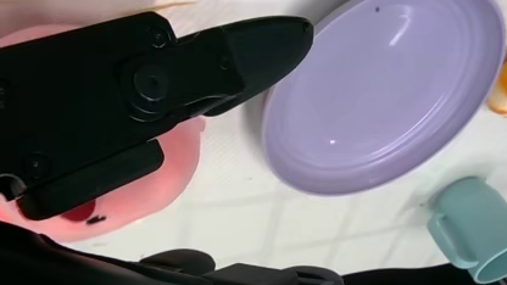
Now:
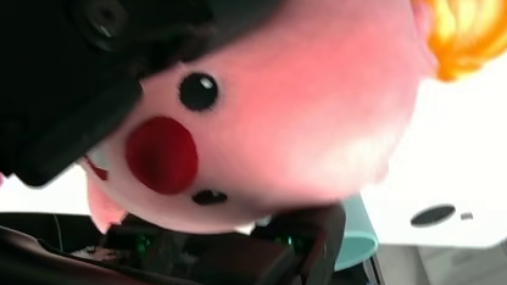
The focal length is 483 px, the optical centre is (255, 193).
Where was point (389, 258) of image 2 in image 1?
hidden
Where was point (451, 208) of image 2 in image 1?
out of view
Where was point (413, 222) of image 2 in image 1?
out of view
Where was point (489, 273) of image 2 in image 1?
out of view
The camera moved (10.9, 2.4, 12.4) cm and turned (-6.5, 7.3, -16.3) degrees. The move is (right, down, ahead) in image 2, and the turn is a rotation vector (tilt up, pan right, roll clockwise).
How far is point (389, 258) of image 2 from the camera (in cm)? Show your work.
Match in image 1: hidden, so can't triangulate
Depth by eye: about 210.4 cm
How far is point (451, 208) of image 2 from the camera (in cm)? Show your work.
Match in image 1: out of view, so can't triangulate
Depth by eye: about 59.0 cm
